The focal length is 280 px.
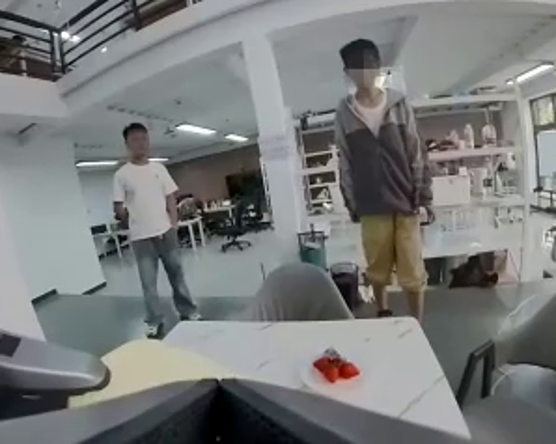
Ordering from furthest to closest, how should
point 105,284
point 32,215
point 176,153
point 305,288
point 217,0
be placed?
point 176,153, point 105,284, point 32,215, point 217,0, point 305,288

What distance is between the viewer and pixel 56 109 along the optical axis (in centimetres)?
254.9

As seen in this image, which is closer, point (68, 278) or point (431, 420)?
point (431, 420)

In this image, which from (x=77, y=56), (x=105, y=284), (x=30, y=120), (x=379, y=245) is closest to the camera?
(x=379, y=245)

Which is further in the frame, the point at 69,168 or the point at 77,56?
the point at 69,168

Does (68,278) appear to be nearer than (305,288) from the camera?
No

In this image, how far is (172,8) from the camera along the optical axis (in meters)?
2.40

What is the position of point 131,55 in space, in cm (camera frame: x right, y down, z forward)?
(-136.5, -170.0, 232.6)

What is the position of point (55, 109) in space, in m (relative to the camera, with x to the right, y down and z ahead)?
(-2.521, -1.397, 2.525)

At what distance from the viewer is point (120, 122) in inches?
155.94

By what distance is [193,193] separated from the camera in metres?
6.08

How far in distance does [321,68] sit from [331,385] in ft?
12.82

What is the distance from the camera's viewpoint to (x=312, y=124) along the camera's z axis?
90.69 inches

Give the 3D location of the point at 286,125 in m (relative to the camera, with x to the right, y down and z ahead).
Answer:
(0.083, -0.780, 2.274)

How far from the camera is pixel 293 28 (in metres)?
2.12

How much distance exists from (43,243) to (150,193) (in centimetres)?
289.5

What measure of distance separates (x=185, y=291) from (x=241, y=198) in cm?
378.9

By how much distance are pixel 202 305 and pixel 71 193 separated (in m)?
3.17

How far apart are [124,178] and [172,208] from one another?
46.0 centimetres

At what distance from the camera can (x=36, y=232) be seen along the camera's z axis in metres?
3.21

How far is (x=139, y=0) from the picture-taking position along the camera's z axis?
252.9cm

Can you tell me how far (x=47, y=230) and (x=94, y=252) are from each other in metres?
0.99

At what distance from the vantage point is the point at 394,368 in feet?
1.77
